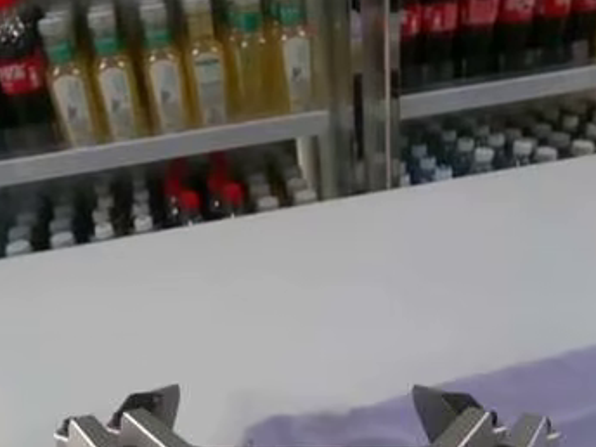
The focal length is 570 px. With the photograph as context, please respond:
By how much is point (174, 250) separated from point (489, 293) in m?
0.207

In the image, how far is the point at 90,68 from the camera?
867 millimetres

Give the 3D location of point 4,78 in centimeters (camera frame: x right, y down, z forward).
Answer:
(-43.2, -21.2, 82.3)

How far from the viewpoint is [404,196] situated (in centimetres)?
44.5

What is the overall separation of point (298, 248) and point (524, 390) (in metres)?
0.172

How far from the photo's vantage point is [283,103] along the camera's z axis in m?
0.957

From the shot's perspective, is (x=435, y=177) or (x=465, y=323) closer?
(x=465, y=323)

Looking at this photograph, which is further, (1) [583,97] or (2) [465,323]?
(1) [583,97]

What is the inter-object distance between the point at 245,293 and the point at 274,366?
0.069 metres

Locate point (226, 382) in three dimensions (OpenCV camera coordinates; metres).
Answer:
(-0.035, 0.077, 0.272)

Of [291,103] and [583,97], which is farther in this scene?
[583,97]

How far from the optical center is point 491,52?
1.036m

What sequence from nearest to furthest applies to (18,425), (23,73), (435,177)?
(18,425)
(23,73)
(435,177)

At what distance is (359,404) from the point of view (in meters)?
0.254

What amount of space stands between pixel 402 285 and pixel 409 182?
0.825m

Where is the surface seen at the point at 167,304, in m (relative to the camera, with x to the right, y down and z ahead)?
(-0.079, 0.048, 0.336)

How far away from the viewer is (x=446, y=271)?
0.349m

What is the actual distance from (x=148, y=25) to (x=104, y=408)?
28.60 inches

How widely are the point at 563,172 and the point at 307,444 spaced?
0.336 metres

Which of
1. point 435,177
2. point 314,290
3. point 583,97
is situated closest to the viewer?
point 314,290

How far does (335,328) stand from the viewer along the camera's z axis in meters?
0.306

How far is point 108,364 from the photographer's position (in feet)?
0.942

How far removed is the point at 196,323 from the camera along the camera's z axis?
1.036 feet
